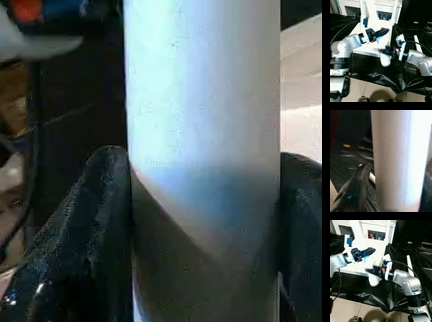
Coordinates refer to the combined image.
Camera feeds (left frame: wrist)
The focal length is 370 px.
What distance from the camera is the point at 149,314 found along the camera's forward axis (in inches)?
3.77

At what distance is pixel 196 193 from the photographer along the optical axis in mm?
85

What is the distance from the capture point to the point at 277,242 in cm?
9.2

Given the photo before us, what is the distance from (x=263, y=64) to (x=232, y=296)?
55mm

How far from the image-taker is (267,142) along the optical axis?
8.8cm

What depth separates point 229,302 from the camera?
89 millimetres

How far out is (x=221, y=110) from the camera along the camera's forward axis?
83 millimetres

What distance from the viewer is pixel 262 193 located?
8.7 centimetres

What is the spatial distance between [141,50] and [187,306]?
63 mm

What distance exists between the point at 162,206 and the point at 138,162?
0.013 m

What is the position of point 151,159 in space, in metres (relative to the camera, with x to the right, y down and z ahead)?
(-0.002, 0.000, 0.089)

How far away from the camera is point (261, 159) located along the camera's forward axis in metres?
0.087

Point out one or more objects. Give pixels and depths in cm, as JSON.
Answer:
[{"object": "leg", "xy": [200, 99], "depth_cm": 8.3}]

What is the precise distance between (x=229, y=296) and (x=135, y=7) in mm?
74

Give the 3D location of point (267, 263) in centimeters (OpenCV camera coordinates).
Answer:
(2.6, 2.5, 9.1)
